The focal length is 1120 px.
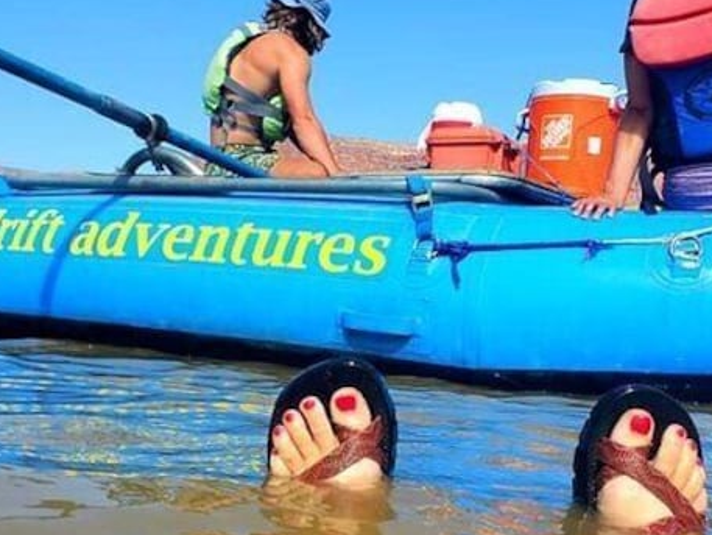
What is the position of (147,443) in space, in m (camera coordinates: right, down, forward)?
(-0.39, 0.33, 2.10)

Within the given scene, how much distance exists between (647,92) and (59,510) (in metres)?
2.97

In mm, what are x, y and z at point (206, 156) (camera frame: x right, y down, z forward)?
(-685, -506, 5185)

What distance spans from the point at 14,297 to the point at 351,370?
3095 mm

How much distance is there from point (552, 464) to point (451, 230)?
67.8 inches

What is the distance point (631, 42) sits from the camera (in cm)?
383

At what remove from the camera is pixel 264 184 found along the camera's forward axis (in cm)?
451

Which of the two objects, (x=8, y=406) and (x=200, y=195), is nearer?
(x=8, y=406)

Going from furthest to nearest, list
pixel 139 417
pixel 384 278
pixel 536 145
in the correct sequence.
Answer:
1. pixel 536 145
2. pixel 384 278
3. pixel 139 417

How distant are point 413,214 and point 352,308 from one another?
0.41 meters

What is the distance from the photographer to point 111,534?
53.3 inches

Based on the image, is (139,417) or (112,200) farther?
(112,200)

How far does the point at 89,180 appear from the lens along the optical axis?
509 cm

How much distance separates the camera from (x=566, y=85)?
220 inches

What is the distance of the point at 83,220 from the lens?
15.6 feet

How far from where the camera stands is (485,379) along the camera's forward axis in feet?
12.1

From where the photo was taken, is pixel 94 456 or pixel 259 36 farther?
pixel 259 36

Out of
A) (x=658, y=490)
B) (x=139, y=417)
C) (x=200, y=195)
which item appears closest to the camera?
(x=658, y=490)

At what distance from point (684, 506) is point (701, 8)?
2386 mm

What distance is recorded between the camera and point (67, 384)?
10.3 ft

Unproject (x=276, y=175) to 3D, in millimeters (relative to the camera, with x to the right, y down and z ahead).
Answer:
(-375, -434, 5345)

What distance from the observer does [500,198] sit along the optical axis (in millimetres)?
4283

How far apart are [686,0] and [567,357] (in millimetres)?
1225
